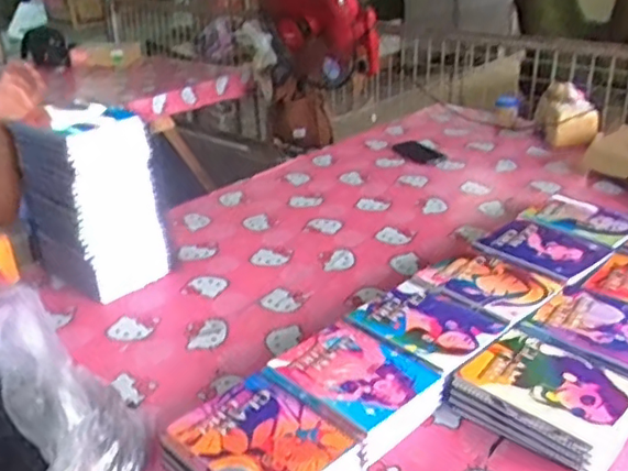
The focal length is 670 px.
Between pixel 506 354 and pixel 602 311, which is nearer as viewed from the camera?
pixel 506 354

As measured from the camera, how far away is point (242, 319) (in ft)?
3.840

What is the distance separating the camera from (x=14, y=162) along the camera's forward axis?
1.297 meters

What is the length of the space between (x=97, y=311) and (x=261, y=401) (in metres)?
0.450

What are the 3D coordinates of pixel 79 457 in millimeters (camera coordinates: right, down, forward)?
(-236, 223, 679)

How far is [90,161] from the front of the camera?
1.150 m

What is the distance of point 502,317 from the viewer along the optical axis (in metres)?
1.053

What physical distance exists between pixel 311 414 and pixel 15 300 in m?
0.381

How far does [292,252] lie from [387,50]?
1.449 meters

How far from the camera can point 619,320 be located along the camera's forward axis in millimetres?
1034

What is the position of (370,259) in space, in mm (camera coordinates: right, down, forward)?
(112, 47, 1344)

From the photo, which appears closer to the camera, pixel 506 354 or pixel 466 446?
pixel 466 446

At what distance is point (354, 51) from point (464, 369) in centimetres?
179.5

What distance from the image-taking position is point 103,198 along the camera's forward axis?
1174 millimetres

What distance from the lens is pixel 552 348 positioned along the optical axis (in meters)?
0.972

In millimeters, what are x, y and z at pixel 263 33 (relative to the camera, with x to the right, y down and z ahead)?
(-205, -817, 2717)

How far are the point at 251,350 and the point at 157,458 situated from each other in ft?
0.853

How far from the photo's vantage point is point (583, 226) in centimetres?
136.8

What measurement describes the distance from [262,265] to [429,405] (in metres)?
0.525

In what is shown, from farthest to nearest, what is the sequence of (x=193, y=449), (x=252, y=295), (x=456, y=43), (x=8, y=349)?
1. (x=456, y=43)
2. (x=252, y=295)
3. (x=193, y=449)
4. (x=8, y=349)

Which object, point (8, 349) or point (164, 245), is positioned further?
point (164, 245)

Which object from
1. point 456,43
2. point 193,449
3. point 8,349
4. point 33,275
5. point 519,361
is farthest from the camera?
point 456,43

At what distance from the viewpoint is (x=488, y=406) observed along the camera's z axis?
0.881m
